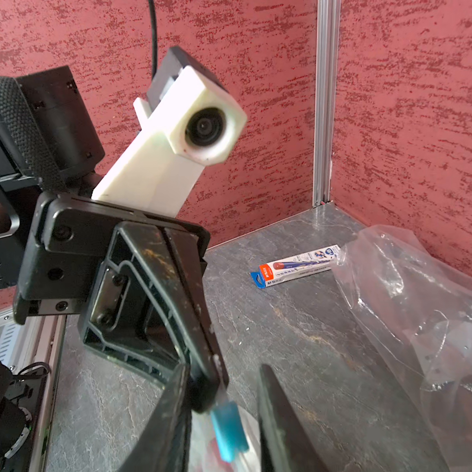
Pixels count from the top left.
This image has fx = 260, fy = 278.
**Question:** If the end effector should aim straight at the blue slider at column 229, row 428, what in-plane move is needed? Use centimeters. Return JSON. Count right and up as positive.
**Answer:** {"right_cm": 0.1, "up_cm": -0.6}

